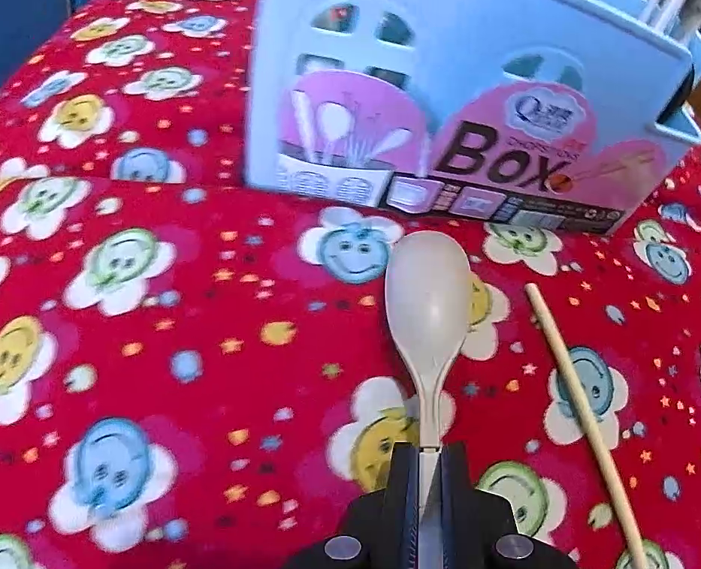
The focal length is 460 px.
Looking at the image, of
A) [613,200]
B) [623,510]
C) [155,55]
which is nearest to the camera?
[623,510]

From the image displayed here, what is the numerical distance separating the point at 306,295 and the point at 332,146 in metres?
0.053

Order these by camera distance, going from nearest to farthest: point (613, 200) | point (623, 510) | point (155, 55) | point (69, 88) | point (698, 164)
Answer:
1. point (623, 510)
2. point (613, 200)
3. point (69, 88)
4. point (155, 55)
5. point (698, 164)

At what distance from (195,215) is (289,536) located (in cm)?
11.8

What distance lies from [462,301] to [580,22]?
9.8cm

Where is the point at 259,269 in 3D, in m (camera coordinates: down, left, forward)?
(-0.005, 0.032, 0.161)

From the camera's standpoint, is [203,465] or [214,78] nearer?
[203,465]

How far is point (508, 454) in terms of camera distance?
13.2 cm

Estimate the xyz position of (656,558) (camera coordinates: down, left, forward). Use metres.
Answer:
(0.092, -0.100, 0.111)

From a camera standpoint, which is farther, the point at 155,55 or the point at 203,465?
the point at 155,55

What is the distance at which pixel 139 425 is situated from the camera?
0.404ft

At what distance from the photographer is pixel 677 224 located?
0.243m

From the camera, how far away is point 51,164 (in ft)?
0.609

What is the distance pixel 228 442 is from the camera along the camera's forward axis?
0.410ft

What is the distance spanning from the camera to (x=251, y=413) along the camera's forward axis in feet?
0.428

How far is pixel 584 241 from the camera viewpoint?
0.196 meters

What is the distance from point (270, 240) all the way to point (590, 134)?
0.126 m

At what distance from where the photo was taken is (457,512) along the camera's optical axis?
0.082m

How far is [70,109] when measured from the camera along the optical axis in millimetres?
201

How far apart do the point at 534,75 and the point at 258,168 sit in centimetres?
10.9

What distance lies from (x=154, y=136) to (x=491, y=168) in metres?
0.159

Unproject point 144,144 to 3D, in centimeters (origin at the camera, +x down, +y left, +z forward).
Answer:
(-6.9, 10.2, 20.4)

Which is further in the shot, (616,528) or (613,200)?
(613,200)
